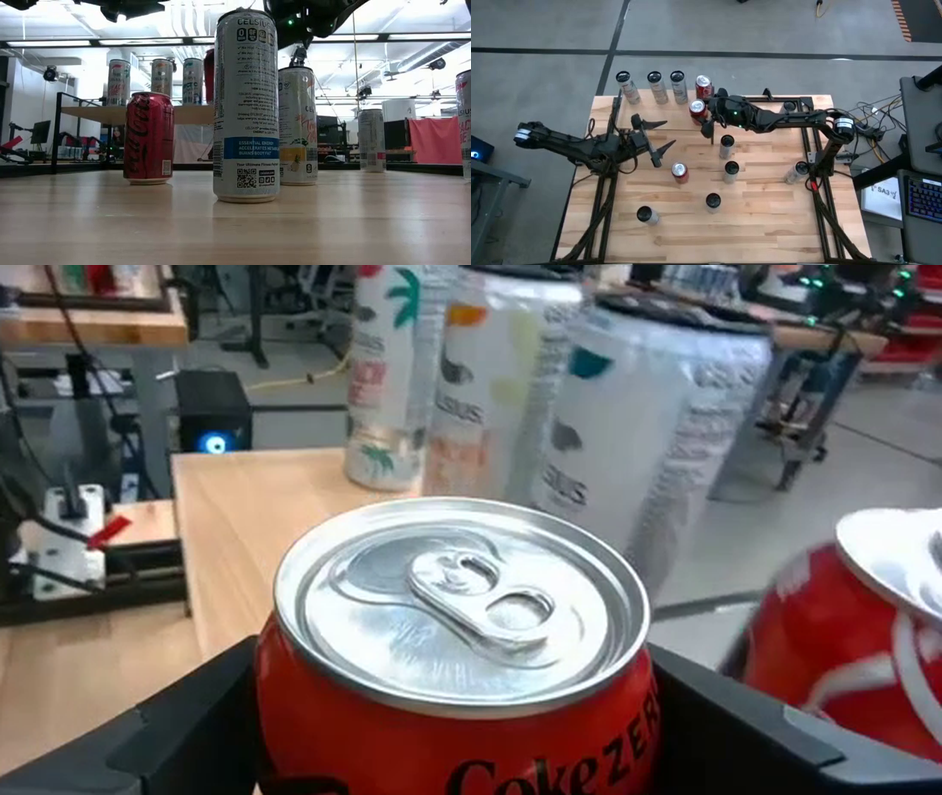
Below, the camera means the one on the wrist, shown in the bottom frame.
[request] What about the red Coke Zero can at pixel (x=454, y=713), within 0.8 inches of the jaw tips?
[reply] Nope.
